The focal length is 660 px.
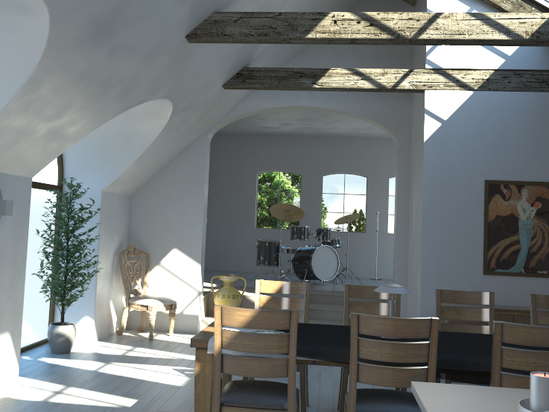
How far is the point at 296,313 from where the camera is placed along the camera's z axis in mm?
3614

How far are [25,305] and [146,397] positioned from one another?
239cm

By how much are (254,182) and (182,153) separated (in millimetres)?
5174

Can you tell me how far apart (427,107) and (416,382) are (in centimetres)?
539

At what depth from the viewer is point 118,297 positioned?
28.6 ft

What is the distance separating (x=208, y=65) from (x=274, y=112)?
4.63m

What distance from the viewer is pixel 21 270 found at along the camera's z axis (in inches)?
233

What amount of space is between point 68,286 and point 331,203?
7.64 metres

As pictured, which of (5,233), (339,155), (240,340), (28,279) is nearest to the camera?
(240,340)

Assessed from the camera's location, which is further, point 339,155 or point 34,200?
point 339,155

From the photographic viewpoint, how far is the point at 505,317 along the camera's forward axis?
702 centimetres

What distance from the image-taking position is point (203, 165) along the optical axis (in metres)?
8.99

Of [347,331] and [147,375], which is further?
[147,375]

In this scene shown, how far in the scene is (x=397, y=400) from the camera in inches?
149

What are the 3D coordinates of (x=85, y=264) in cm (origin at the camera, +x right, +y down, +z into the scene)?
(-212, 66, 736)

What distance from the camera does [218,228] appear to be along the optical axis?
14.2 meters

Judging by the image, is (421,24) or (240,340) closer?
(240,340)

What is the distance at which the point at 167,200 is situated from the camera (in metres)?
9.02

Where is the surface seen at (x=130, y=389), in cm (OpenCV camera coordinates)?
(-125, 159, 577)

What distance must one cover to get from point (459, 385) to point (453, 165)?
17.1 feet

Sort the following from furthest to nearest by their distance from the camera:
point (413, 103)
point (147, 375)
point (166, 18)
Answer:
point (413, 103), point (147, 375), point (166, 18)

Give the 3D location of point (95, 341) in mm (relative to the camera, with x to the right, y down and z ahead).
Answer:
(-2141, 1621, 7924)

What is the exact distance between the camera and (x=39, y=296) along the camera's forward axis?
7.51m
